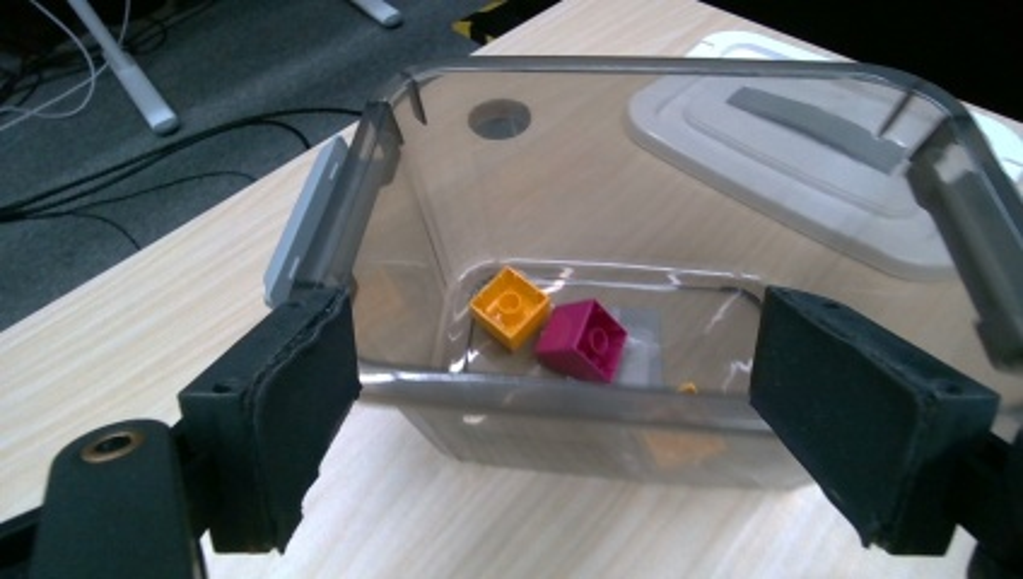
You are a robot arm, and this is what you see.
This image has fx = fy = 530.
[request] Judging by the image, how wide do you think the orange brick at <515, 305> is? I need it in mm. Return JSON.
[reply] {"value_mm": 37}
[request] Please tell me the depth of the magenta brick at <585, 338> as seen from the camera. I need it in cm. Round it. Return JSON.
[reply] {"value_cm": 27}
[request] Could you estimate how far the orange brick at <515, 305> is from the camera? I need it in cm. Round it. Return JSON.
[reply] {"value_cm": 29}
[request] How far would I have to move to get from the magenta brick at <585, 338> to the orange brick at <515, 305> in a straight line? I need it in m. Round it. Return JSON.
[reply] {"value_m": 0.04}
